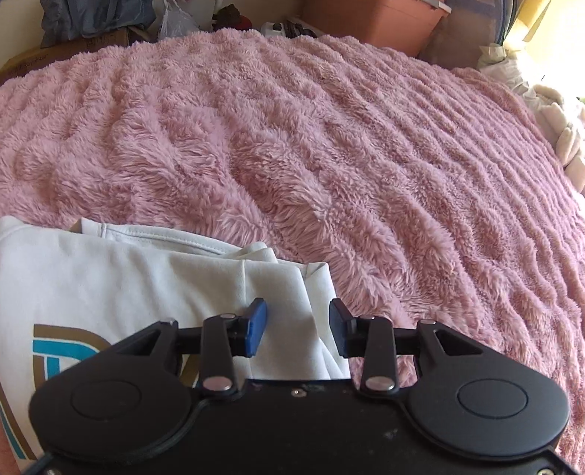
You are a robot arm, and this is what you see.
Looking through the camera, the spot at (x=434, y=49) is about 92.3 cm away.
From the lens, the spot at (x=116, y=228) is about 17.6 cm away.
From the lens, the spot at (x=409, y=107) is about 41.3 cm away.
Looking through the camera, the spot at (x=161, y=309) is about 14.6 cm away.
